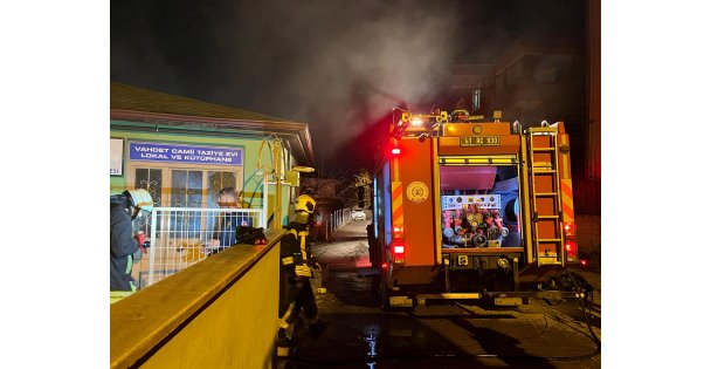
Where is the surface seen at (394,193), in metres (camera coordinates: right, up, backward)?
(0.57, -0.14, -5.74)

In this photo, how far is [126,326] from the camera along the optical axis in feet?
4.19

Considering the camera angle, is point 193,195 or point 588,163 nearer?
point 193,195

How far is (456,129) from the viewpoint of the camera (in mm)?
5871

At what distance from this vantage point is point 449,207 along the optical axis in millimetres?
6914

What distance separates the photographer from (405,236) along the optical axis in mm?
5711

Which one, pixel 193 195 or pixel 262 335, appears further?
pixel 193 195

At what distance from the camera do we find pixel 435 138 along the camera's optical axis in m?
5.86

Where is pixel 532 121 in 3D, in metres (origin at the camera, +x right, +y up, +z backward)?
(9.54, 3.40, -21.38)

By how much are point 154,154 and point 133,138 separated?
1.64 ft

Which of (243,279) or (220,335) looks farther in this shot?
(243,279)

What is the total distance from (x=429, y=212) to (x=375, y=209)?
2.85m

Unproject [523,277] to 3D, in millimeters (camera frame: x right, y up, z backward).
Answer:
(2555, -1407, -6043)

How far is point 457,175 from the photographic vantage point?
22.2 ft

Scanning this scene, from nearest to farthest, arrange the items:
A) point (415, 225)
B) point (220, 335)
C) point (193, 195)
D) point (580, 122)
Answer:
point (220, 335) < point (415, 225) < point (193, 195) < point (580, 122)

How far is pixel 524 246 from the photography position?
5.76m

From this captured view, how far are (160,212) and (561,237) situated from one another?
6.60 metres

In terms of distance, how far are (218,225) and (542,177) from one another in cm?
547

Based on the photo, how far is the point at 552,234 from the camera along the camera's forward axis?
18.6 feet

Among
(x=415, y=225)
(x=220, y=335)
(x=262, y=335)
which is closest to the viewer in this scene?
(x=220, y=335)

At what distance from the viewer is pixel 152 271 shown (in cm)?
616

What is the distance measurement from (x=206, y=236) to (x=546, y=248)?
539 cm

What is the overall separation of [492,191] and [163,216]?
5.74 metres
